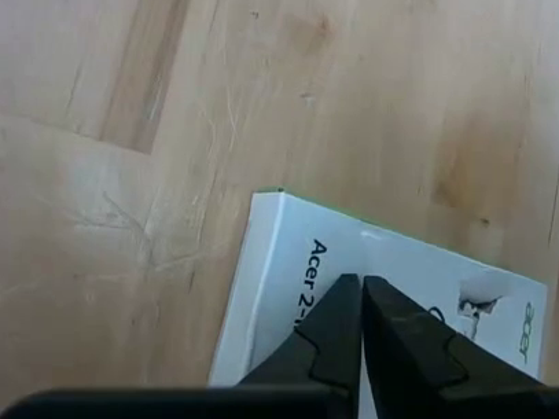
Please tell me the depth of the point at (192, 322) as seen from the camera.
88 millimeters
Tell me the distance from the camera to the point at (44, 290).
78 millimeters
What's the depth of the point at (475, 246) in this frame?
130 millimeters
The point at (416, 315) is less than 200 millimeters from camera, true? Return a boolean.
True
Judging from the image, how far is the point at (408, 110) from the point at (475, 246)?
48 millimeters
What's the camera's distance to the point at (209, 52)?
87 millimeters
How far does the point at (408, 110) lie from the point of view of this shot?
114 millimeters
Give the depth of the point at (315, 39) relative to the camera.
98 millimeters
